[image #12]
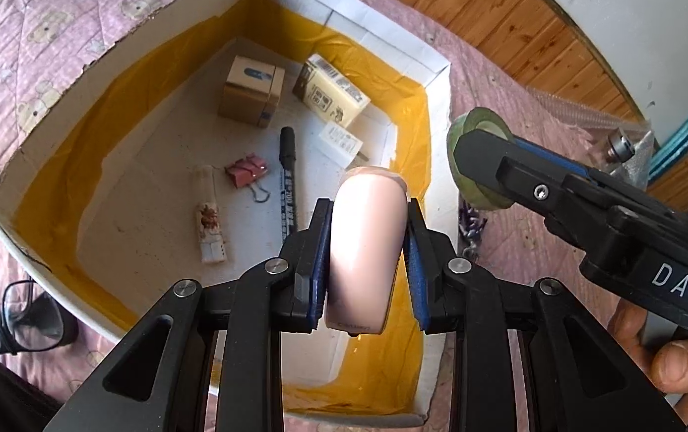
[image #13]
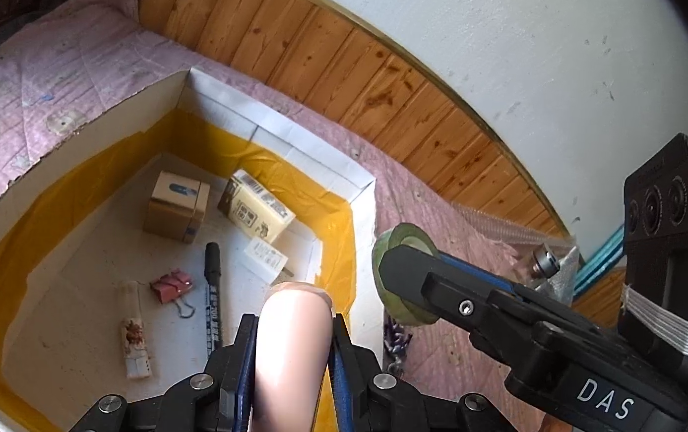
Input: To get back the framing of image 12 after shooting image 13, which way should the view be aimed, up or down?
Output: down
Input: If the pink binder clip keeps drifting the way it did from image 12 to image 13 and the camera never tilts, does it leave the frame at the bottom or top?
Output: bottom
